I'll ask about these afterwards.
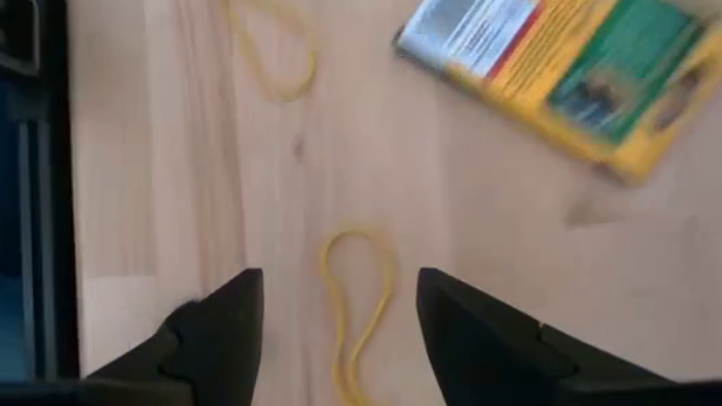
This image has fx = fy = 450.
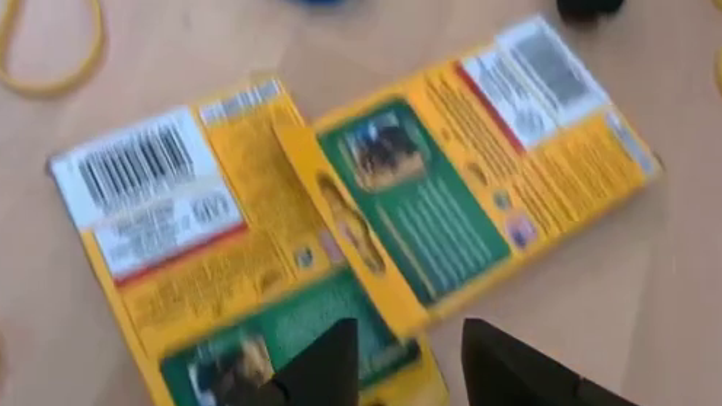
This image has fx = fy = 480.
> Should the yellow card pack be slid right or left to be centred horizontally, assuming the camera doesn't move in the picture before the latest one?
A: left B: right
A: left
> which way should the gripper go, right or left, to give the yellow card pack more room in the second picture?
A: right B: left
A: right
